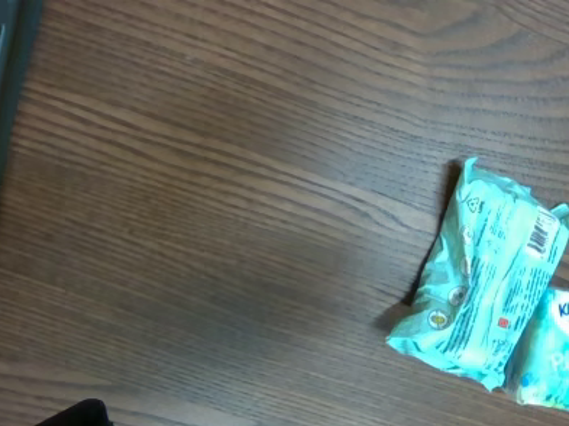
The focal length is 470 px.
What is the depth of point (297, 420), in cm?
30.6
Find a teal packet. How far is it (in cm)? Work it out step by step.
Position in the image: (498, 247)
Endpoints: (442, 370), (523, 187)
Size in the image = √((523 - 442)² + (370 - 187)²) = 200 px
Actual size ≈ 11.9 cm
Depth = focal length · actual size / size in the image = 470 · 11.9 / 200 = 28.0 cm
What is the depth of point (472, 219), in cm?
27.0
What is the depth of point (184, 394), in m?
0.30
